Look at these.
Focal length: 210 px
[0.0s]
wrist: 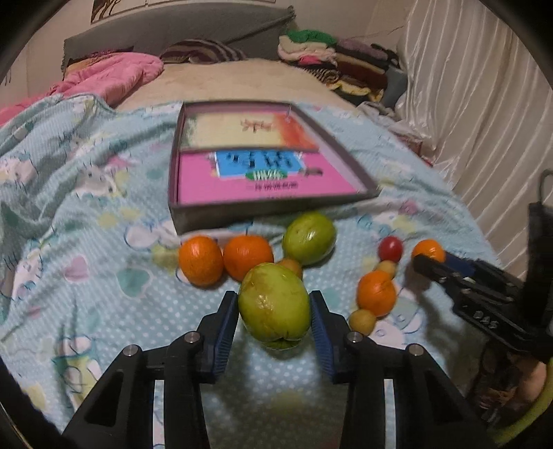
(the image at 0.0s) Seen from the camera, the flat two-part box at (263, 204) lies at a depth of 183 millimeters.
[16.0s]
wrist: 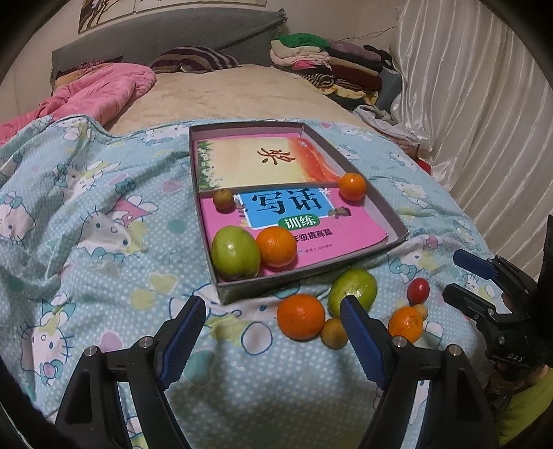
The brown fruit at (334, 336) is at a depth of 159 millimeters.
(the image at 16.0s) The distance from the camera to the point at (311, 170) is 302 millimeters.
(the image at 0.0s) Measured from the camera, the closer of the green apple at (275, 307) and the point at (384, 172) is the green apple at (275, 307).
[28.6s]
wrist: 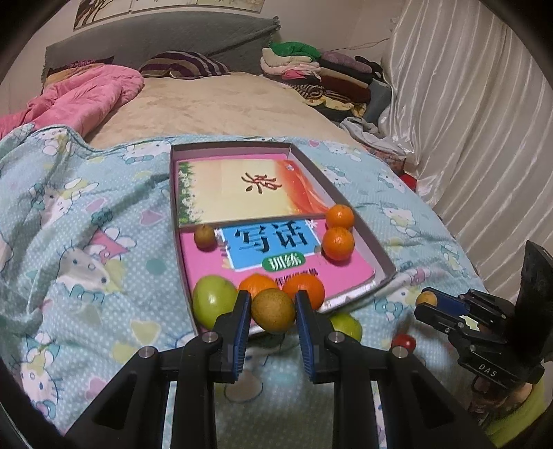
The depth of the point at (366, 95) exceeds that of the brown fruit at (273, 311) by 1265 millimeters.
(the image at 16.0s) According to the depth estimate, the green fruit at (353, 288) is 176 millimeters from the camera.
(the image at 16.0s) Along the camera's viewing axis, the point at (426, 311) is 187 millimeters out.
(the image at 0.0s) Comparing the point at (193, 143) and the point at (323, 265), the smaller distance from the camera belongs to the point at (323, 265).
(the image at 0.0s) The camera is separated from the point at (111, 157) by 209 millimeters.
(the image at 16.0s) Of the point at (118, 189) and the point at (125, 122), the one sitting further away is the point at (125, 122).
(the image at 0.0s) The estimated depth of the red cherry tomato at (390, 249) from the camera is 195 millimeters.
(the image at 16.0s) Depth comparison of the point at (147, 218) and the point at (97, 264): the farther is the point at (147, 218).
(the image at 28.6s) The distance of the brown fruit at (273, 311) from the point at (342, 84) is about 1847 millimeters.
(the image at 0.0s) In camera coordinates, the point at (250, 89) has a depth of 534 millimeters.
